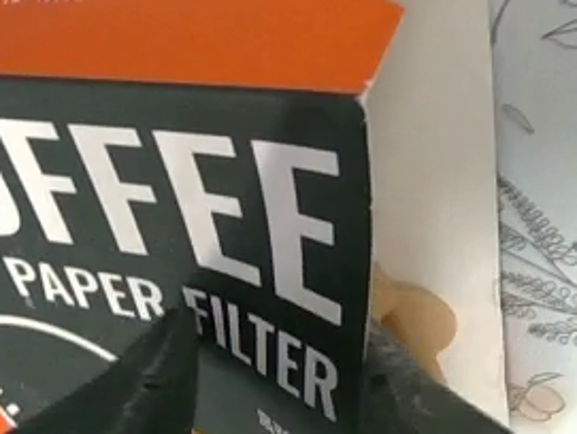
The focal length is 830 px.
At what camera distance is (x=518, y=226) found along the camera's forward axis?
0.17m

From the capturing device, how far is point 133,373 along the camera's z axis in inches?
4.10

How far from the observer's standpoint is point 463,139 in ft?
0.50

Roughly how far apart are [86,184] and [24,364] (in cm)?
6.1

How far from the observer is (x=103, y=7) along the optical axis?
0.437ft

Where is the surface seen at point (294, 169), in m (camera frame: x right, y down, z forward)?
(0.001, -0.006, 0.105)

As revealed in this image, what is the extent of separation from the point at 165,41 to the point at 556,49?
70mm

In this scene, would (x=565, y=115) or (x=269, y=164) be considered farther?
(x=565, y=115)

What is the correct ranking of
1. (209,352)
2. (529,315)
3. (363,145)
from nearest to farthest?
1. (363,145)
2. (209,352)
3. (529,315)

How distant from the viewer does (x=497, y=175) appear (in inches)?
6.53

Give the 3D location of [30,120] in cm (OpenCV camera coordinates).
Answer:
(-3.8, -1.4, 12.3)

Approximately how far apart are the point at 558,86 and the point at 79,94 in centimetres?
8.4

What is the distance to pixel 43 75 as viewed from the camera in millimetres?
118

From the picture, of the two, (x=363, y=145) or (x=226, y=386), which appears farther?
(x=226, y=386)

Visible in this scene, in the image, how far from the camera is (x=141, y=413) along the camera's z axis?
3.61 inches

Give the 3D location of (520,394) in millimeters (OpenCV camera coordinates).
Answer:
(56, 43, 200)

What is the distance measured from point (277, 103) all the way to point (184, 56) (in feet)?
0.06

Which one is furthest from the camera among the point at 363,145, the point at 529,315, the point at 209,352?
the point at 529,315

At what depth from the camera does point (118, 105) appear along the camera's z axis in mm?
113

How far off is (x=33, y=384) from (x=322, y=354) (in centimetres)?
7.8

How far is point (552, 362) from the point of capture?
0.621 feet
